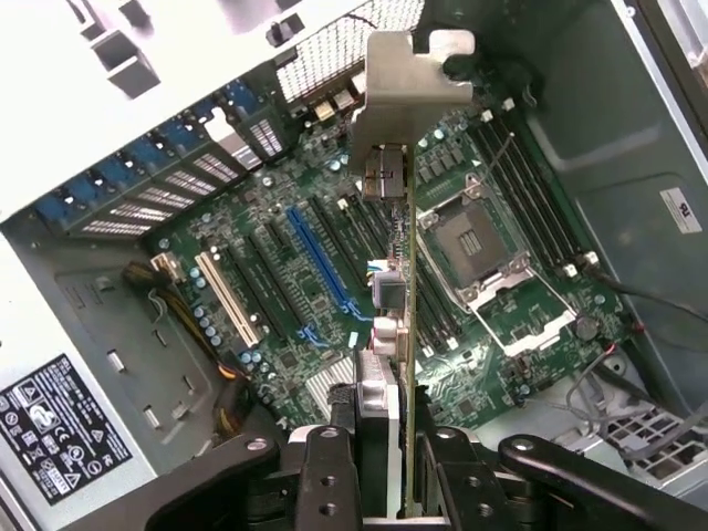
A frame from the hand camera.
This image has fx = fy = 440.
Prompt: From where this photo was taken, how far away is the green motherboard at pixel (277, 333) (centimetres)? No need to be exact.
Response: 36 cm

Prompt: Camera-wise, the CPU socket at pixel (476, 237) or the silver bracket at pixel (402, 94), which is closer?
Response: the silver bracket

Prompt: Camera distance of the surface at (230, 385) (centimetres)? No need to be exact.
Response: 31 cm

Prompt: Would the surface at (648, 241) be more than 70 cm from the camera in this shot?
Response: no

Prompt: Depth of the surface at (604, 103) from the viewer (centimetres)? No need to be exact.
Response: 27 cm

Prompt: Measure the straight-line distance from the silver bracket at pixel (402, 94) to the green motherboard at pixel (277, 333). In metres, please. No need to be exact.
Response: 0.28 m

